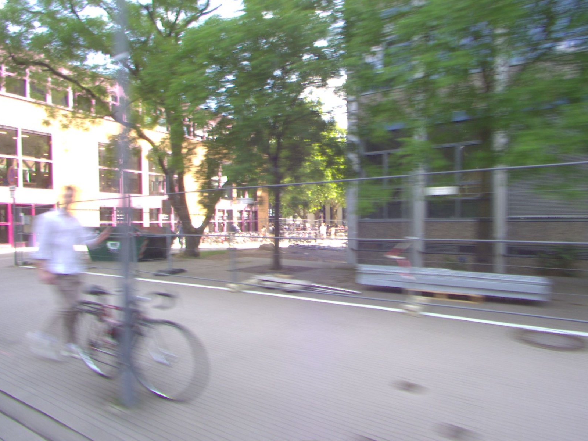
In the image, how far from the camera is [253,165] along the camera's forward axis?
744 centimetres

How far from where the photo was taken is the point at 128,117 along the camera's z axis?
298cm

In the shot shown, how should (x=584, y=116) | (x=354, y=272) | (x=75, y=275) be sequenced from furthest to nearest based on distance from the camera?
(x=354, y=272) > (x=584, y=116) > (x=75, y=275)

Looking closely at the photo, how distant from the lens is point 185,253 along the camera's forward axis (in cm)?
1735

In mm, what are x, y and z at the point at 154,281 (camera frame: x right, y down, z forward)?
(-3235, 1361, 8501)

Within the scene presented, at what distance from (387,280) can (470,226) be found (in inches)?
293

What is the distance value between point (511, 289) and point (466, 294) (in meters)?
0.65

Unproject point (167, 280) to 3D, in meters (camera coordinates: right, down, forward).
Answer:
(-2.98, 1.37, 8.61)

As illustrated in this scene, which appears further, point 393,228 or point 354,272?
point 393,228

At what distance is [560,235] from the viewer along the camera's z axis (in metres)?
11.0

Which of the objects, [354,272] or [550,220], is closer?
[354,272]

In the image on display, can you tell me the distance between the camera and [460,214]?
12711 mm

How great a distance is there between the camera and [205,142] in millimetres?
8496

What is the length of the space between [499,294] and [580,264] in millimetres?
7541

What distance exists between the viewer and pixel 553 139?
4836 millimetres

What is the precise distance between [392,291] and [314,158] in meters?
4.57

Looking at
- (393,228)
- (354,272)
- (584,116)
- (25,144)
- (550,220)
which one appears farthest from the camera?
(25,144)

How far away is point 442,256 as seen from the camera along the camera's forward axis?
1291 cm

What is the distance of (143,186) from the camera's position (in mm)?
30797

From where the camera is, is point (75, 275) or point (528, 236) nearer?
point (75, 275)

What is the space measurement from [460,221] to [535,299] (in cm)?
772

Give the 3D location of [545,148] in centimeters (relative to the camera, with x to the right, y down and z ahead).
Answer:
(334, -91, 466)

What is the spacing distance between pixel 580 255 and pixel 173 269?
11966mm
